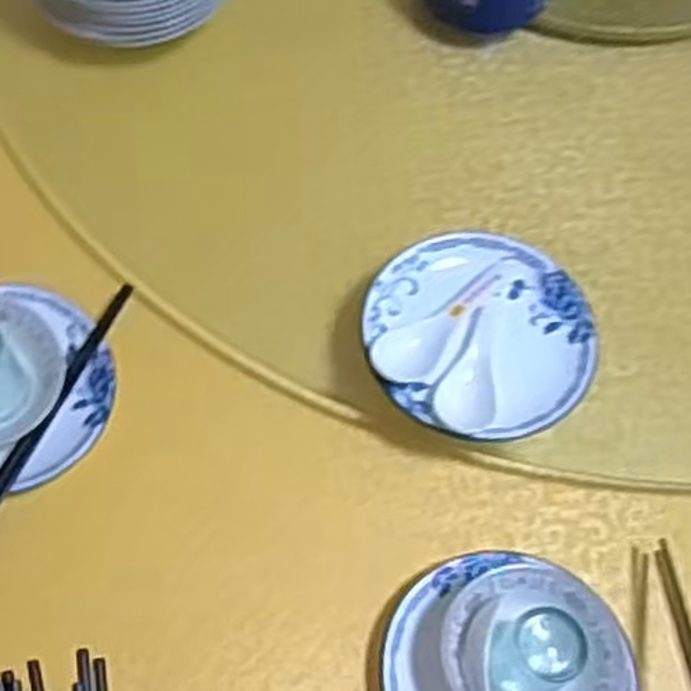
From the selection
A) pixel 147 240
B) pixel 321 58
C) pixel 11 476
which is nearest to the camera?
pixel 11 476

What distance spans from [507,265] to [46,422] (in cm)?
34.0

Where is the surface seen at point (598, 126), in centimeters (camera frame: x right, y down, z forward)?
(20.0, -17.4, 86.5)

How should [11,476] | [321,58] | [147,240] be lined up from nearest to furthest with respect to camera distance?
[11,476], [147,240], [321,58]

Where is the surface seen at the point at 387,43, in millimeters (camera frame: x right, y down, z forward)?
(34, -255, 901)

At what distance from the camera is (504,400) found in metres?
0.709

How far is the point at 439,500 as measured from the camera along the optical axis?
0.716 metres

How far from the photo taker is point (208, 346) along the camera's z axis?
0.740 metres

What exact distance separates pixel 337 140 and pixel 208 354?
0.768ft

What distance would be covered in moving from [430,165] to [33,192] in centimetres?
31.5

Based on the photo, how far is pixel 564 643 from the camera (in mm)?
618

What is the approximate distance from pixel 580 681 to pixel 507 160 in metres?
0.407

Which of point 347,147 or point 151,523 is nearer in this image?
point 151,523

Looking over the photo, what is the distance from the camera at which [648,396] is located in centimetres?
76.3

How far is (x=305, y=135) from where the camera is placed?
868 mm

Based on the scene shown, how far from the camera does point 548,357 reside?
72.9 cm

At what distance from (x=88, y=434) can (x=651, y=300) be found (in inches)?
16.75

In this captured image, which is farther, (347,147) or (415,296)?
(347,147)

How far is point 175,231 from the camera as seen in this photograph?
0.819 m

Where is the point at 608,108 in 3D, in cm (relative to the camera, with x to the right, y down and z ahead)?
(20.9, -18.9, 87.3)

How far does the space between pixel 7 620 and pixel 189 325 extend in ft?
0.789

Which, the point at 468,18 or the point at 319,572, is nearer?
the point at 319,572

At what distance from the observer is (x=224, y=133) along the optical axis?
0.867 metres
